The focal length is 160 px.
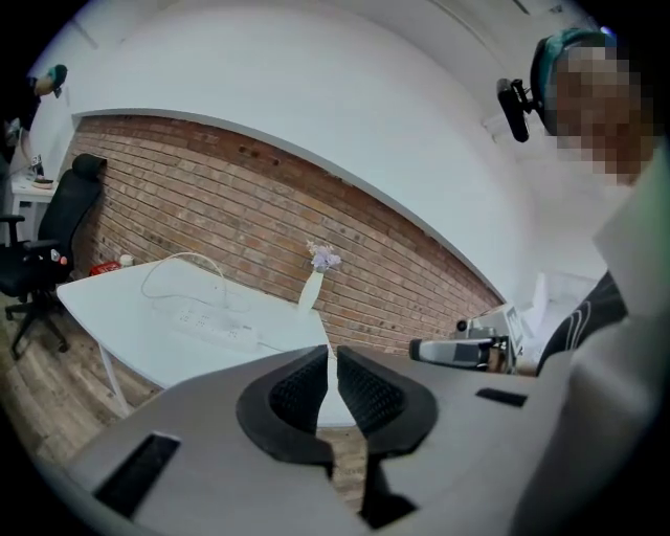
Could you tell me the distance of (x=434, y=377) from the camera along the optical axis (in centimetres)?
5.4

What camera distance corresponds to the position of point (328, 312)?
2.862 ft

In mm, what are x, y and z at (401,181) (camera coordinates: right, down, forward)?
(339, -438, 714)

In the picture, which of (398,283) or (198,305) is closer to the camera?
(198,305)

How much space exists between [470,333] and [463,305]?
1453 millimetres

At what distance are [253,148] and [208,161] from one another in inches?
9.66

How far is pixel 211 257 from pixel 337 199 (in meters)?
0.705

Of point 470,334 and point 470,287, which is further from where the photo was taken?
point 470,287

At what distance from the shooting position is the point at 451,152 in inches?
30.76

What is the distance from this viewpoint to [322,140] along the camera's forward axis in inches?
23.15

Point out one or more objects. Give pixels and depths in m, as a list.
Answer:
- strip [209, 325]: 0.331 m

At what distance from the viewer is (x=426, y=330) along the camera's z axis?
1119 mm

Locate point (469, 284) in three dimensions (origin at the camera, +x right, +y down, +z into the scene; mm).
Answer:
(1234, 156, 1191)

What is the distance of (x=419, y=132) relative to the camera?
0.700m

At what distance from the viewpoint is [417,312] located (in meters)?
1.054

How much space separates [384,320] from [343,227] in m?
0.651

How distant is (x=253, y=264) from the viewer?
0.730 meters

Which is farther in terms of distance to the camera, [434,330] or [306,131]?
[434,330]
